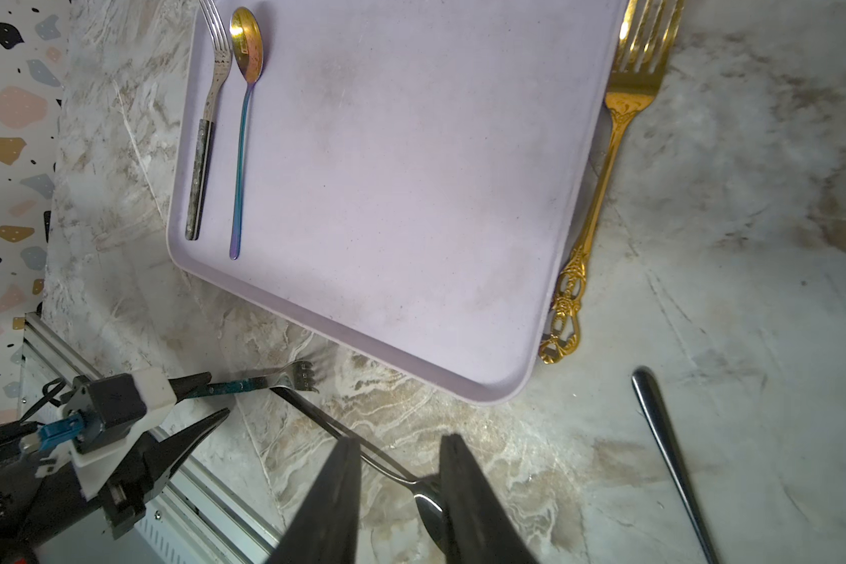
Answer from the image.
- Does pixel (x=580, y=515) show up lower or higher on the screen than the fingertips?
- lower
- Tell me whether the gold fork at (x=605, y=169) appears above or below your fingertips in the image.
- above
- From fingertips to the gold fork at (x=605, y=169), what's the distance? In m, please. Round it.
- 0.18 metres
